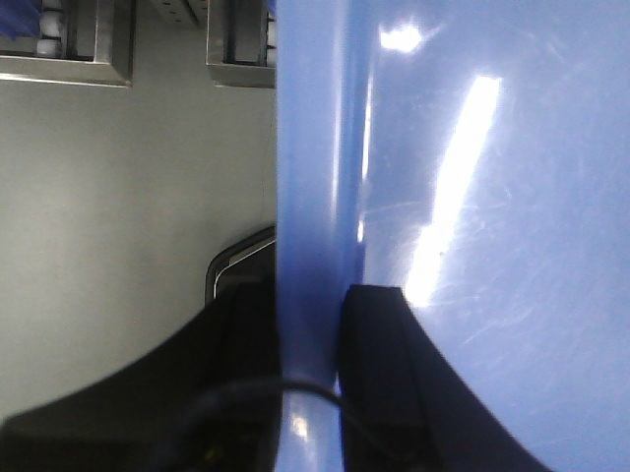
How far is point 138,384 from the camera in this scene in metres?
0.073

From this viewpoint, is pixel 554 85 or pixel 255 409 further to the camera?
pixel 554 85

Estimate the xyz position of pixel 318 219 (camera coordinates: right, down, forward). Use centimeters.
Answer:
(0.3, 0.1, 9.9)

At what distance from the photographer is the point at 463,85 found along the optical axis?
0.145 metres

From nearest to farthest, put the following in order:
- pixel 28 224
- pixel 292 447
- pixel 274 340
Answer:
1. pixel 274 340
2. pixel 292 447
3. pixel 28 224

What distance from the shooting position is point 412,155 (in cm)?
14.9

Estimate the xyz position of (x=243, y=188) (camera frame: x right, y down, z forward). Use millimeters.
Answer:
(-128, -56, 1044)

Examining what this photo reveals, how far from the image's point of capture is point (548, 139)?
149mm

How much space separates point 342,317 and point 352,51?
78 mm

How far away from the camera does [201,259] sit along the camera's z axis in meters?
1.038

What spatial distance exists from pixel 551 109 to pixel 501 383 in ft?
0.314

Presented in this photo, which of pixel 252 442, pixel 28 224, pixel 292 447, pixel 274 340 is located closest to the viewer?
pixel 252 442

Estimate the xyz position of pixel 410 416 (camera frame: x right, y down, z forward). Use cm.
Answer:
(1.6, 3.0, 7.2)

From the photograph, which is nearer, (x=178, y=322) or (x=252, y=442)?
(x=252, y=442)

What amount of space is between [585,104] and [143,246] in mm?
923

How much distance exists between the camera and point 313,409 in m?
0.124

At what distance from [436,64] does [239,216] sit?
2.996 ft

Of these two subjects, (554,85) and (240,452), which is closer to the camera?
(240,452)

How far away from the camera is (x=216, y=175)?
3.334 feet

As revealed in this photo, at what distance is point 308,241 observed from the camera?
111 millimetres

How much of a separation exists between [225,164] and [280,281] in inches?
36.88

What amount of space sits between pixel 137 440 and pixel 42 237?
3.485ft

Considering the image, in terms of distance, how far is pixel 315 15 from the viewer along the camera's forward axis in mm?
113
